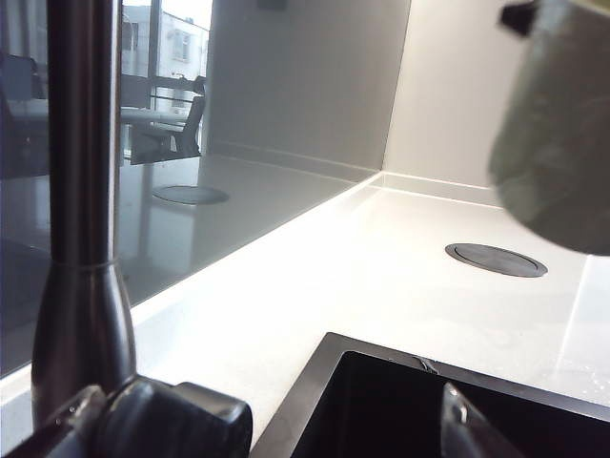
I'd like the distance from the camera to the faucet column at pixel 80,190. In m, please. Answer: 0.16 m, roughly.
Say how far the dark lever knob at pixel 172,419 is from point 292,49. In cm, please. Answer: I'd say 51 cm.
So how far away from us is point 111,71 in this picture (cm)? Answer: Its depth is about 16 cm.
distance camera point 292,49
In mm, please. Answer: It's 543 mm away.
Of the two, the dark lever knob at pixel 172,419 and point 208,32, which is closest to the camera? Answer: Looks like the dark lever knob at pixel 172,419.
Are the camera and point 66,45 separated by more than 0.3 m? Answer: no
